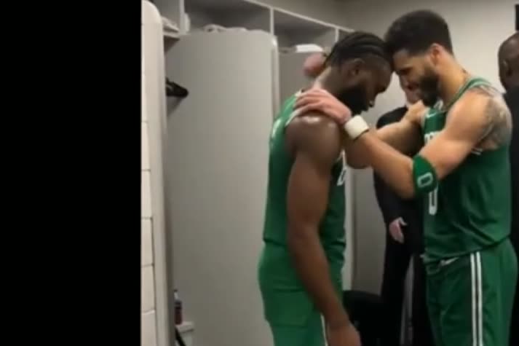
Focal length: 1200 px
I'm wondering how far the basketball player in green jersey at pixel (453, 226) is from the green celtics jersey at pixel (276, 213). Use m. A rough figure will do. about 0.7 metres
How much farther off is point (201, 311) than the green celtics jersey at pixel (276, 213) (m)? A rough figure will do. about 1.8 metres
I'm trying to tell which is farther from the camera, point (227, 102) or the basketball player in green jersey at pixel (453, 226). point (227, 102)
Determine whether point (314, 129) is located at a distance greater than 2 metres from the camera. yes
